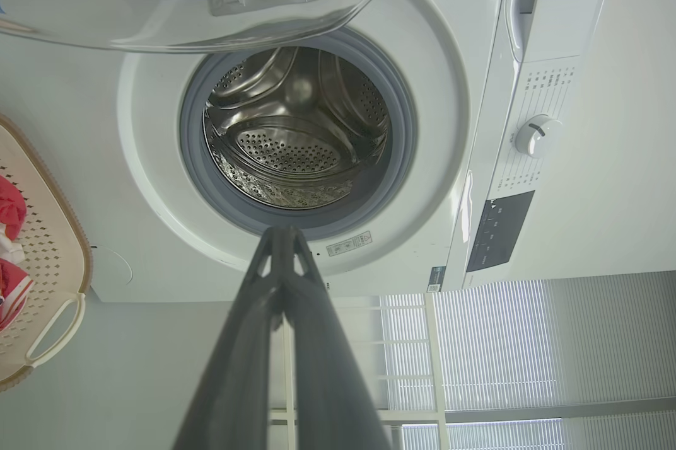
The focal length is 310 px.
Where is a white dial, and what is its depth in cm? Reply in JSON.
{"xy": [537, 137], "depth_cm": 40.9}
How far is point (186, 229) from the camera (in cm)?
55.0
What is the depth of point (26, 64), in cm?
39.3
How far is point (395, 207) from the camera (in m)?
0.505
